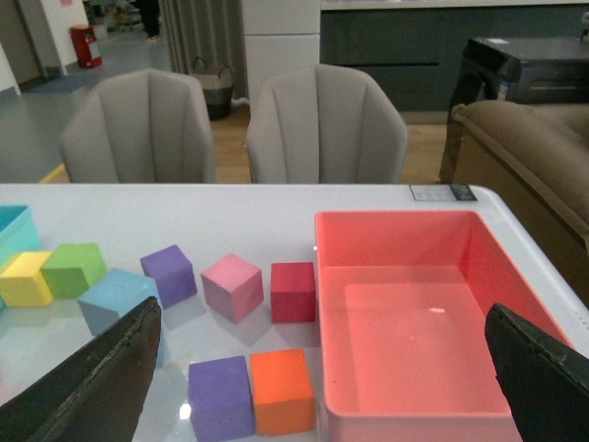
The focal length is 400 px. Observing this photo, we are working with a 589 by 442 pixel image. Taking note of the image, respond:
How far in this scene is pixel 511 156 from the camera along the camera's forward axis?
1.27 metres

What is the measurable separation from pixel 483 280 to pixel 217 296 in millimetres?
378

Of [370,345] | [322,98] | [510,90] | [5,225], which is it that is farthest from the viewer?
[510,90]

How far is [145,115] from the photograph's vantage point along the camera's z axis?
3.759 feet

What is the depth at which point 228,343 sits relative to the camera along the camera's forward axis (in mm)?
526

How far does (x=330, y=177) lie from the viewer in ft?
3.86

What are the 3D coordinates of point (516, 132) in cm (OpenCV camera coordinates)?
(73.3, -29.1, 130.1)

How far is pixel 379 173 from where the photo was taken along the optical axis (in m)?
1.13

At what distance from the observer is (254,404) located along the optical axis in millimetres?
388

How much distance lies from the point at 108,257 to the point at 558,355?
0.72 m

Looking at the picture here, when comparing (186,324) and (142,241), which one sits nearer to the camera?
(186,324)

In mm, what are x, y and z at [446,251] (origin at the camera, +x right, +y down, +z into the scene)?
(242, 49, 627)

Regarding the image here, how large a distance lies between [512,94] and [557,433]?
1.94 meters

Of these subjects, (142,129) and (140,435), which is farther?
(142,129)

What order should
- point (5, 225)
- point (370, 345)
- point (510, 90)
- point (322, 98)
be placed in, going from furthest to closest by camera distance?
point (510, 90) → point (322, 98) → point (5, 225) → point (370, 345)

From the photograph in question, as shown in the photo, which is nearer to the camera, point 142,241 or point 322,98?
point 142,241

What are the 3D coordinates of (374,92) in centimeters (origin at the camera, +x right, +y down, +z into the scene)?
(21.7, -35.1, 108.0)

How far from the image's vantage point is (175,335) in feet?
1.77

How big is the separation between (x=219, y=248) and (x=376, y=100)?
0.64 m

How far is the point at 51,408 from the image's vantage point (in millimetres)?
63

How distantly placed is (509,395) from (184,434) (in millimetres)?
418

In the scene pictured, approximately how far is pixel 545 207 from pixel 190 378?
43.33 inches

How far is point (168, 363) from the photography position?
50.1 centimetres
